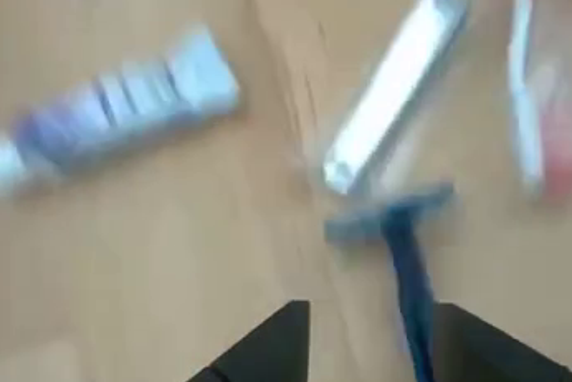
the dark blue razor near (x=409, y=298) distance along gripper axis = 0.045 meters
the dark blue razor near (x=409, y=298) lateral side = right
